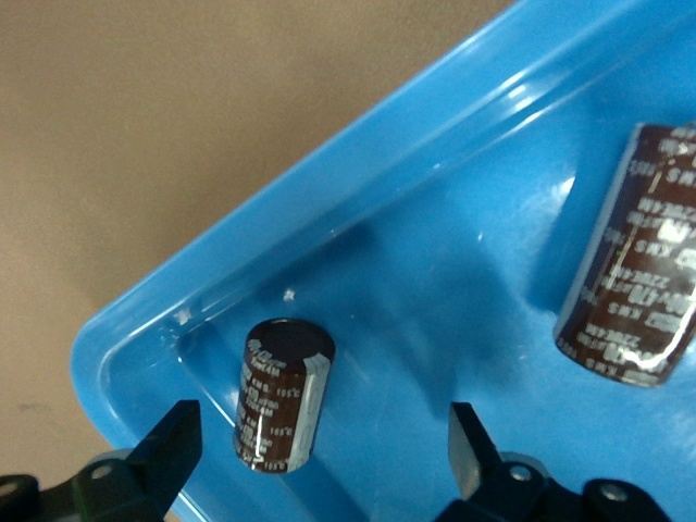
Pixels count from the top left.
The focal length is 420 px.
Judging by the image, how wide do you think the brown capacitor seen at x=283, y=396 is, in mm? Return JSON.
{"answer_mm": 27}

Tell me the actual length of the brown capacitor seen at x=283, y=396. [mm] Return JSON.
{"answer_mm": 53}

How far into the scene is the brown capacitor seen at x=283, y=396, counting from the camera, in mm? Return JSON.
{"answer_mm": 129}

